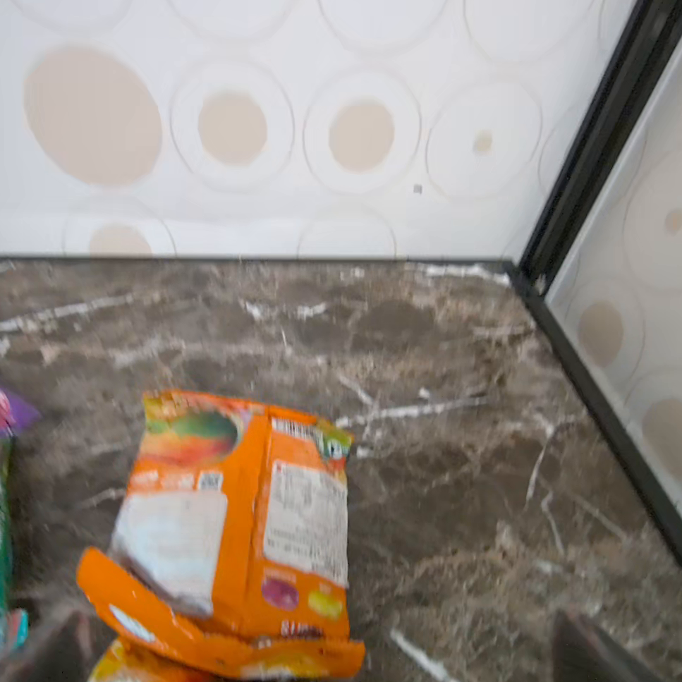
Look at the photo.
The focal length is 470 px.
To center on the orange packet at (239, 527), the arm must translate left.
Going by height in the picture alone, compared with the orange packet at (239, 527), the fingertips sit lower.
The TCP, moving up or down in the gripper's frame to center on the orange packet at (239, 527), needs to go 7.7 cm down.
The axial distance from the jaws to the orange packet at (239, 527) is 10.8 cm.
